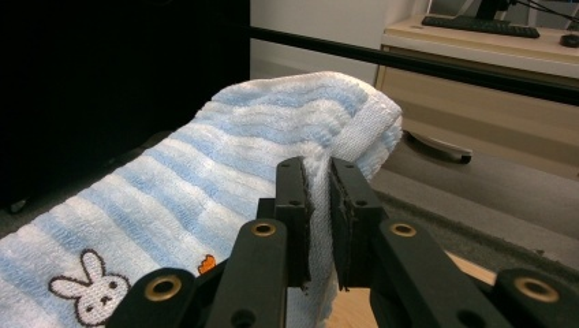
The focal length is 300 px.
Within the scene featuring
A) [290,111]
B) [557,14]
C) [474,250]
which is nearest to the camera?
[290,111]

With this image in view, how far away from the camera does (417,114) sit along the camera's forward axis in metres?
1.299

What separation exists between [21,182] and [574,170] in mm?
2162

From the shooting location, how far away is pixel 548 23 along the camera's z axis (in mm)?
1402

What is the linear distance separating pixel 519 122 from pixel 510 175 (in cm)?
66.3

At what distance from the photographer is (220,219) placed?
0.406ft

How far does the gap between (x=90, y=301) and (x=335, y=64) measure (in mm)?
1384

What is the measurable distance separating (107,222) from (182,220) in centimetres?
2.7

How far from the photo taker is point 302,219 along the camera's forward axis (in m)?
0.080

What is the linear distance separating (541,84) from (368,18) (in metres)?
0.686

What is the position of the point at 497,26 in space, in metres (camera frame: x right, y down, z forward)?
(0.875, -0.574, 1.234)

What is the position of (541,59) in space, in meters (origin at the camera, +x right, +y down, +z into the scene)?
(0.832, -0.343, 0.972)

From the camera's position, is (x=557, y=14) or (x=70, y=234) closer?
(x=70, y=234)

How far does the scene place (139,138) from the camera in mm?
1608

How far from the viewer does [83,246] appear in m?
0.097

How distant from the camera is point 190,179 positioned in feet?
0.472

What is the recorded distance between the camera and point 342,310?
353mm

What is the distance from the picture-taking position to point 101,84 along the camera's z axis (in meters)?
1.323

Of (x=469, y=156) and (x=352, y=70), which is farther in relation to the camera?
(x=469, y=156)

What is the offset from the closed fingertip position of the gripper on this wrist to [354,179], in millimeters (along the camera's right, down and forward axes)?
(11, -2, -21)

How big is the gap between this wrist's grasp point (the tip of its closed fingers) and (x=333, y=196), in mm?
18

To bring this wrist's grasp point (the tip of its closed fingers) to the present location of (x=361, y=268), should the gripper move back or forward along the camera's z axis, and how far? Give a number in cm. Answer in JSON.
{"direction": "back", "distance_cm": 3.4}

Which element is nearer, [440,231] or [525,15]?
[440,231]

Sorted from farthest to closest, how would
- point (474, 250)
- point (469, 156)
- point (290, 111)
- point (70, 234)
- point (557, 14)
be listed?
point (469, 156)
point (557, 14)
point (474, 250)
point (290, 111)
point (70, 234)

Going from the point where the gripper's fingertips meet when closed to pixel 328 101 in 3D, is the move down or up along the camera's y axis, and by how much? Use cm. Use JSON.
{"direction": "up", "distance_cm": 3.6}

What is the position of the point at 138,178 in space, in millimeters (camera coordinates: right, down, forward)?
(-69, 7, 135)

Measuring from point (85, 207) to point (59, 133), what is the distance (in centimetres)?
148.9
